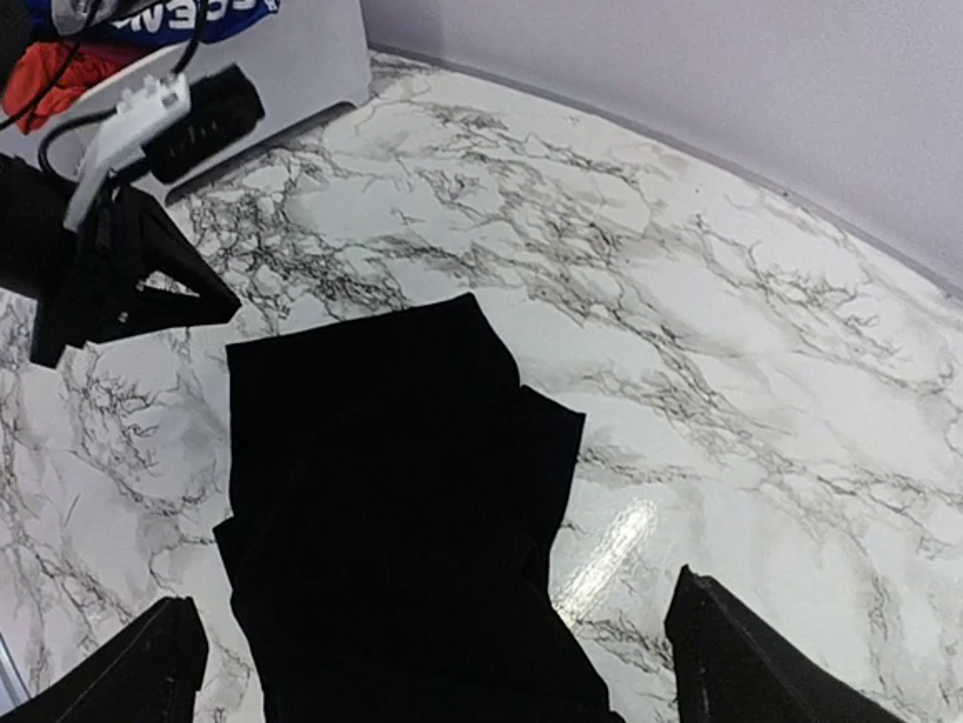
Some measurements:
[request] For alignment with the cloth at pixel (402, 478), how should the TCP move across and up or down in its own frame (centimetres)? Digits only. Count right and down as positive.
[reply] -1.0, 13.2
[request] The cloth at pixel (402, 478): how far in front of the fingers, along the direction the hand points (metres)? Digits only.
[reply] 0.204
